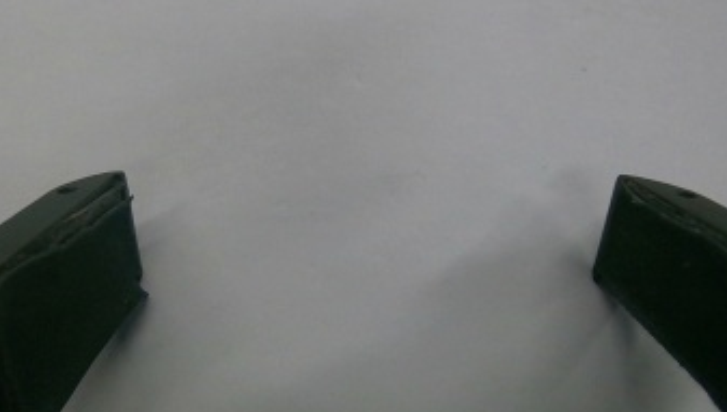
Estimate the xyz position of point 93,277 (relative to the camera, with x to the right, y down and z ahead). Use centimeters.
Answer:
(-4.6, 1.2, 7.7)

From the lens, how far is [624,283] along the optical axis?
92mm

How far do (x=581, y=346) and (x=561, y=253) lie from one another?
2.4 centimetres

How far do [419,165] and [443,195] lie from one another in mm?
10

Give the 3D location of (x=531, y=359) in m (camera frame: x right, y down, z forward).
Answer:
(0.042, 0.038, 0.120)

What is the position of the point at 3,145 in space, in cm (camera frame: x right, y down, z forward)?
(-9.9, -1.7, 12.2)

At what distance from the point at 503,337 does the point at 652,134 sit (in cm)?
7.0

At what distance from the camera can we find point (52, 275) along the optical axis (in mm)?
66

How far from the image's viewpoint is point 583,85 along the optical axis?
0.134m

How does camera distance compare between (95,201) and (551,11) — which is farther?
(551,11)

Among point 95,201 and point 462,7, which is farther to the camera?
point 462,7

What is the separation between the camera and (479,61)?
134 millimetres

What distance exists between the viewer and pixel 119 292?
3.36 inches

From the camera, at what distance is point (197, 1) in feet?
0.437

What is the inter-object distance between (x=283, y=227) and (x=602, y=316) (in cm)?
8.5

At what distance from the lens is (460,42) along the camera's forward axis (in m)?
0.135

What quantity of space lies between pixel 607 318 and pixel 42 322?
0.123m

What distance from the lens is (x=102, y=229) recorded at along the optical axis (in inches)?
3.09

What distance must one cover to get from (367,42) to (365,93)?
16mm

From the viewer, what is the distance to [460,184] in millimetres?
128
